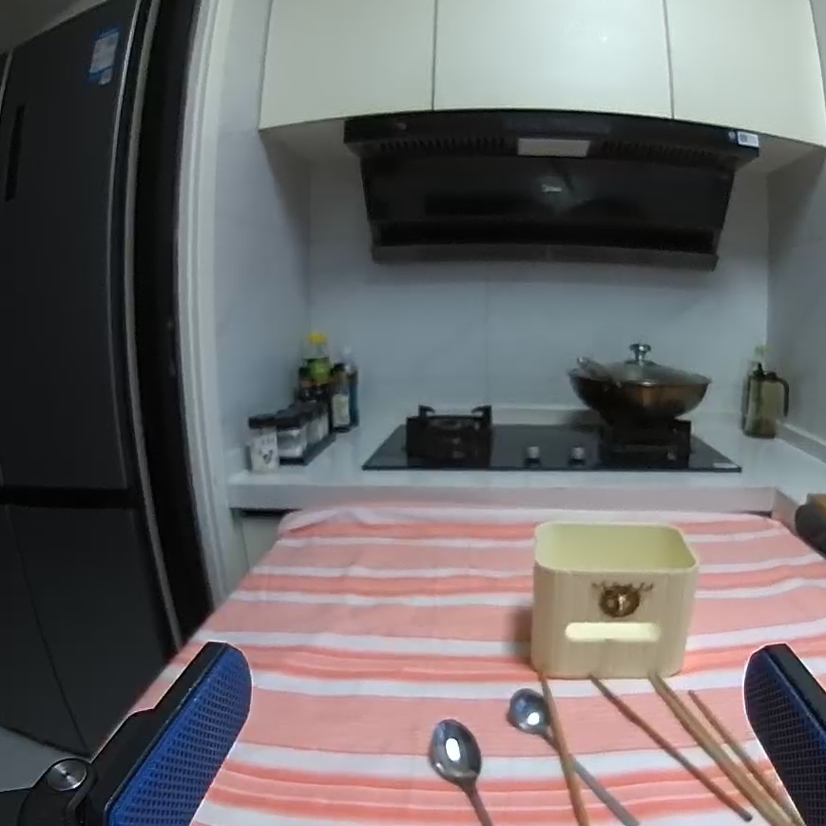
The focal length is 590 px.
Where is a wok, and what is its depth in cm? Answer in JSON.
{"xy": [635, 390], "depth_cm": 113.7}
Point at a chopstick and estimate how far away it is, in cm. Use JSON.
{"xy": [604, 690], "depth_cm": 54.1}
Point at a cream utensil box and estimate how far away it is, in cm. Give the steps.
Position in the image: (614, 591)
Edges: (534, 599), (692, 601)
Span in the image = sqrt((692 - 534)**2 + (601 - 599)**2) = 158 px
Actual span ~ 15.4 cm
Distance from the camera = focal length * actual span / span in the image = 590 * 15.4 / 158 = 57.5 cm
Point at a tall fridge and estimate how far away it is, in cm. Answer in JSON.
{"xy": [28, 424], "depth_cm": 94.0}
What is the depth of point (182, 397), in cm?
91.0
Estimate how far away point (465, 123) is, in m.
1.027
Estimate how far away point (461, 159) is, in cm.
117.6
